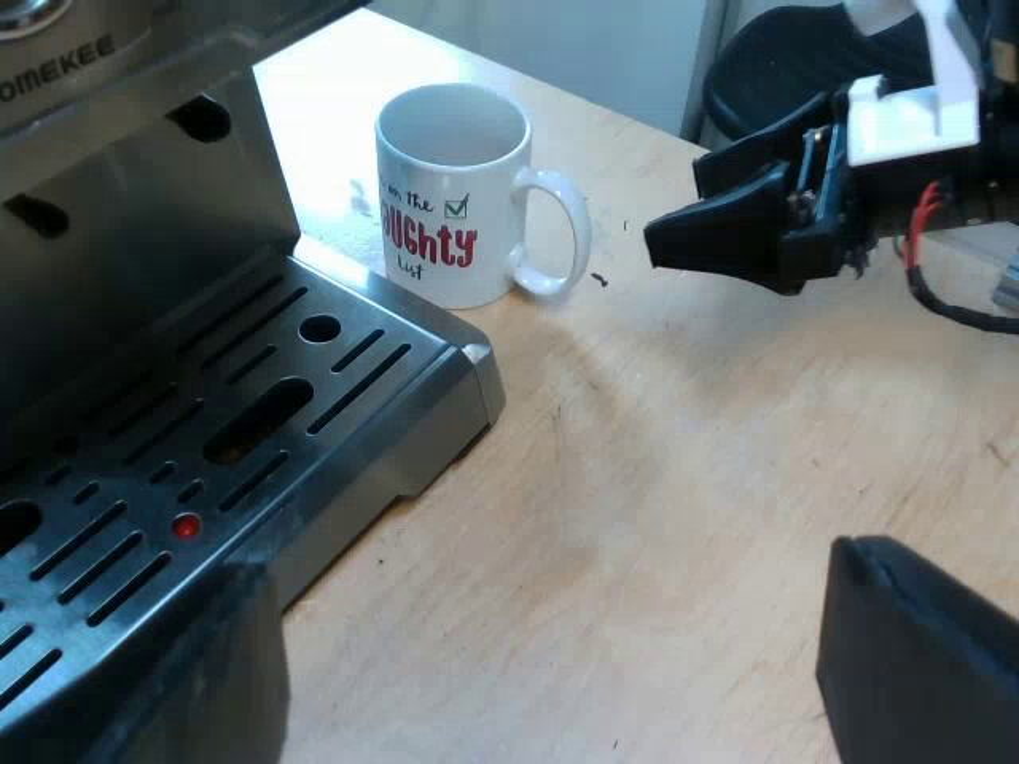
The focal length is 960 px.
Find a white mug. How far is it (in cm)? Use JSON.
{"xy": [454, 191], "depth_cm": 47.5}
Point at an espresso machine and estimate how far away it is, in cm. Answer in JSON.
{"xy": [128, 175], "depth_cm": 37.9}
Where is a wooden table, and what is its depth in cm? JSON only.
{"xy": [669, 478], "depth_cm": 46.9}
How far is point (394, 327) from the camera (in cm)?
44.4
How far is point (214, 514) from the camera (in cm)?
37.0
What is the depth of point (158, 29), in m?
0.240
